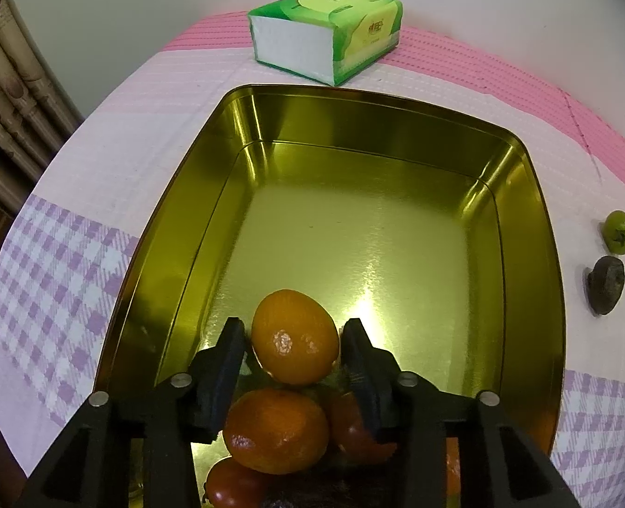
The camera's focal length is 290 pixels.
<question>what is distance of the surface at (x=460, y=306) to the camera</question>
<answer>134mm</answer>
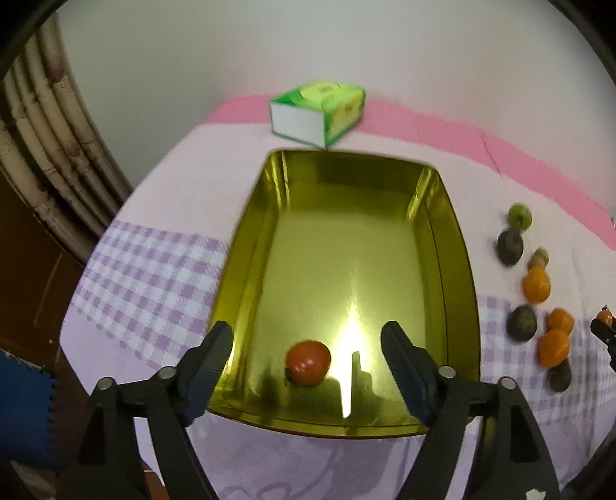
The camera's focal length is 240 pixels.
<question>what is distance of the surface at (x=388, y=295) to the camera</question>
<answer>190mm</answer>
